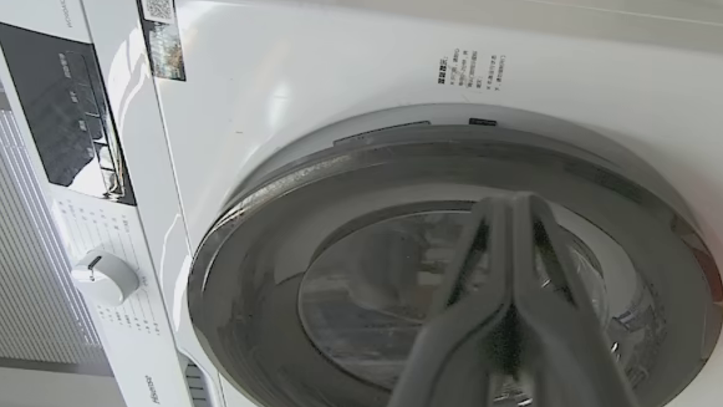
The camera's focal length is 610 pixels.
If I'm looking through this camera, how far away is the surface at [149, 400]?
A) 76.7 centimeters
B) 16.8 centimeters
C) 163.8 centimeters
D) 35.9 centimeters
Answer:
A
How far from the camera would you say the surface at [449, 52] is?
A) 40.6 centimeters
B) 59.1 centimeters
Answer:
A
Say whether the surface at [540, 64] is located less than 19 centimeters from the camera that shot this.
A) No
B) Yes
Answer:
A
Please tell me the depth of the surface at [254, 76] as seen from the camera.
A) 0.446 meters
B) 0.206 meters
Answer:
A
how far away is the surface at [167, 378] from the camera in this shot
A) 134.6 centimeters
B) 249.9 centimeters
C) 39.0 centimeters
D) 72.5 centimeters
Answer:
D
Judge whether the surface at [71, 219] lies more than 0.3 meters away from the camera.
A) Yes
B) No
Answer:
A
